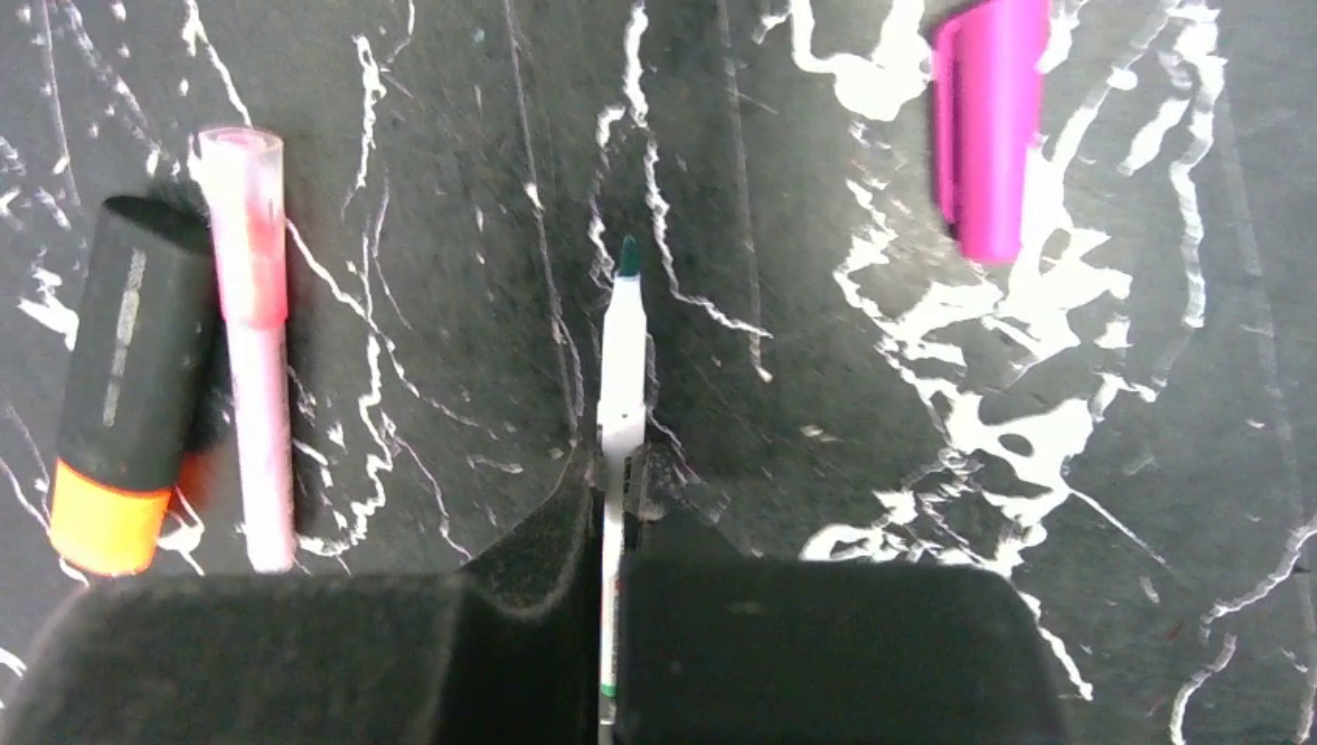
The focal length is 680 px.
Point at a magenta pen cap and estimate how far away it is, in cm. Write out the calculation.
Position in the image: (990, 42)
Edges: (933, 123), (1035, 133)
Apparent span = sqrt((1035 - 933)**2 + (133 - 123)**2) = 102 px
True span ~ 1.5 cm
Distance = focal length * true span / apparent span = 680 * 1.5 / 102 = 10.0 cm
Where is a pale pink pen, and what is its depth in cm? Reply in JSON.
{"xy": [239, 151], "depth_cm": 12.1}
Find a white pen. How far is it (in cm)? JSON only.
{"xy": [623, 318], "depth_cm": 13.3}
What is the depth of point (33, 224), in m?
0.147
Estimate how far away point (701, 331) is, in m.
0.139
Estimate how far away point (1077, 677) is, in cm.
17.5
